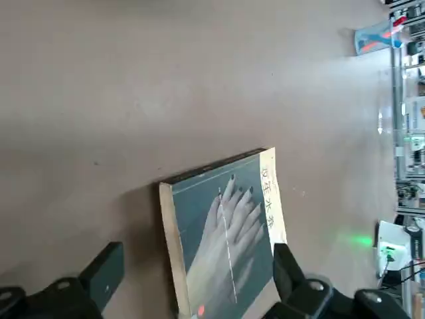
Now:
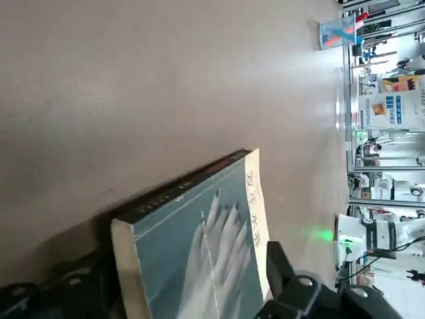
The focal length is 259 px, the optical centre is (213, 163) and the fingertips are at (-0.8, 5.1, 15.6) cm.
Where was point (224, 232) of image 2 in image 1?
[238, 207]
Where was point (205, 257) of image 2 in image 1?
[221, 219]
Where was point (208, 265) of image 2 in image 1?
[223, 226]
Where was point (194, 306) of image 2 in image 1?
[211, 251]
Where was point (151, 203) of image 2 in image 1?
[183, 176]
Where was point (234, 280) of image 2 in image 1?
[246, 245]
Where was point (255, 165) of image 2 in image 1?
[271, 160]
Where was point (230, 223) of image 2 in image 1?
[243, 201]
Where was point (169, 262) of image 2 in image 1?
[193, 213]
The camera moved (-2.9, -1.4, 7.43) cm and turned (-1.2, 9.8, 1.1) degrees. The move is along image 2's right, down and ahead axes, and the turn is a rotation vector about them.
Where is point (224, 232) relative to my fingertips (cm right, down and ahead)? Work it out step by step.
Same point in image 1: (238, 207)
Lens distortion: small
With the camera's turn undone = (238, 207) rotated by (1.2, -9.8, -1.1) degrees = (194, 201)
Shift in y = 201 - 232 = -31 px
Pixels from centre = 201 - 163 = 38 px
Depth = (focal length * move down - pixels from centre * move ahead) / shift = (259 * (-1.4) - 38 * 7.43) / (-31) = (-362.6 - 282.34) / (-31) = -644.94 / (-31) = 20.8 cm
Right of the camera = (x - centre x) * depth / focal length = (224 - 213) * 20.8 / 259 = 0.9 cm
Down from the camera = (y - centre y) * depth / focal length = (232 - 163) * 20.8 / 259 = 5.5 cm
Offset = (right, down, depth) - fingertips = (0.9, 5.5, 20.8) - (-0.8, 5.1, 15.6) = (1.7, 0.4, 5.2) cm
If I closed now, would that point be between the fingertips? no
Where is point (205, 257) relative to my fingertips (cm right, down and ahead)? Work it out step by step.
Same point in image 1: (221, 219)
Lens distortion: small
With the camera's turn undone = (221, 219) rotated by (1.2, -9.8, -1.1) degrees = (178, 214)
Shift in y = 214 - 257 = -43 px
Pixels from centre = 214 - 163 = 51 px
Depth = (focal length * move down - pixels from centre * move ahead) / shift = (259 * (-1.4) - 51 * 7.43) / (-43) = (-362.6 - 378.93) / (-43) = -741.53 / (-43) = 17.2 cm
Right of the camera = (x - centre x) * depth / focal length = (205 - 213) * 17.2 / 259 = -0.5 cm
Down from the camera = (y - centre y) * depth / focal length = (257 - 163) * 17.2 / 259 = 6.2 cm
Offset = (right, down, depth) - fingertips = (-0.5, 6.2, 17.2) - (-0.8, 5.1, 15.6) = (0.3, 1.1, 1.6) cm
If I closed now, would that point be between the fingertips? no
